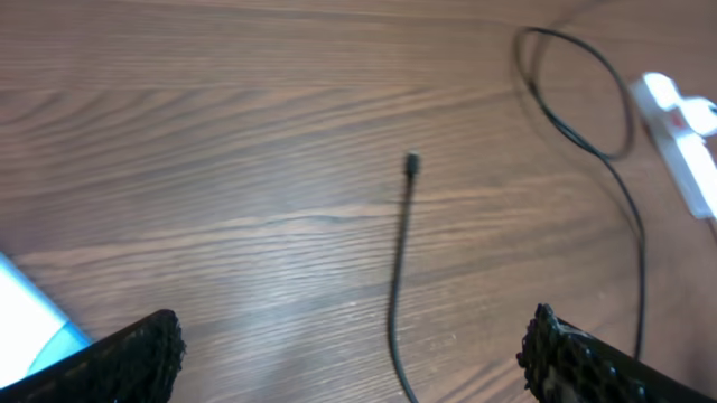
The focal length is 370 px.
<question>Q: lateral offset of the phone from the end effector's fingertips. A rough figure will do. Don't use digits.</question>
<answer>left: nineteen centimetres</answer>
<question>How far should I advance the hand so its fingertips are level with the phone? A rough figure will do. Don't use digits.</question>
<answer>nine centimetres</answer>
